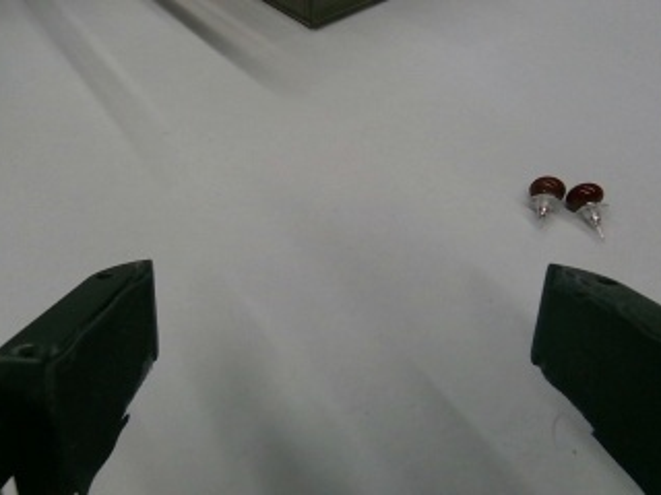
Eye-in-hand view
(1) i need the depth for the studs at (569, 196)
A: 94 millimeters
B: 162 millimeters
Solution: B
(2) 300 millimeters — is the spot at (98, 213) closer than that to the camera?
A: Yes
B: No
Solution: A
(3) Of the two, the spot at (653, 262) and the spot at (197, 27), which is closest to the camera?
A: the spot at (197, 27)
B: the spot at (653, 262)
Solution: B
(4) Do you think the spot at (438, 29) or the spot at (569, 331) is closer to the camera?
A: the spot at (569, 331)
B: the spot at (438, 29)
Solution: A
